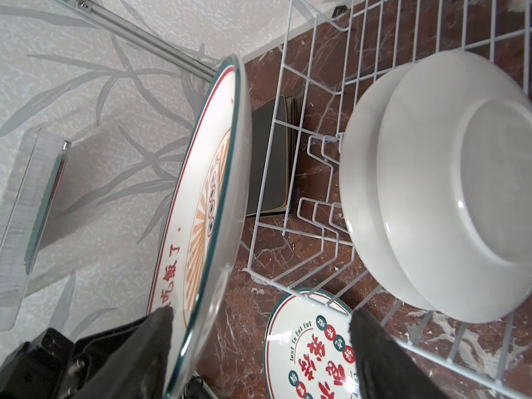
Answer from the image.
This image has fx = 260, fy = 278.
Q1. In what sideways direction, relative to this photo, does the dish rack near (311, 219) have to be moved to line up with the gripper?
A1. left

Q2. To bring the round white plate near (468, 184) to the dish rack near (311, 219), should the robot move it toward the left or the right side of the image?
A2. left

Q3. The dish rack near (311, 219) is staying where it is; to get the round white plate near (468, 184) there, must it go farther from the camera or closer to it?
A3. farther

